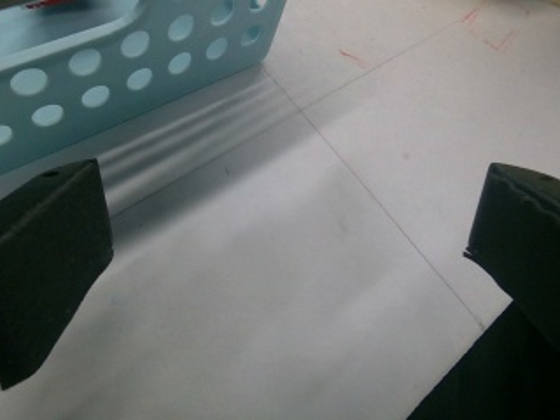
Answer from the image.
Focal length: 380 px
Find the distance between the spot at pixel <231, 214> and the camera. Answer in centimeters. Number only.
13.4
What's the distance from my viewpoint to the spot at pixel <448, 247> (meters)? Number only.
0.149
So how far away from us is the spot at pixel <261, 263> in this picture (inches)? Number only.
5.1
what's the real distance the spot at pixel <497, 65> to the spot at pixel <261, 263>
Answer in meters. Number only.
0.163
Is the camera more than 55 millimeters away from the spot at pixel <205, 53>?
Yep
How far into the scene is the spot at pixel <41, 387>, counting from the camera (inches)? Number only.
4.0
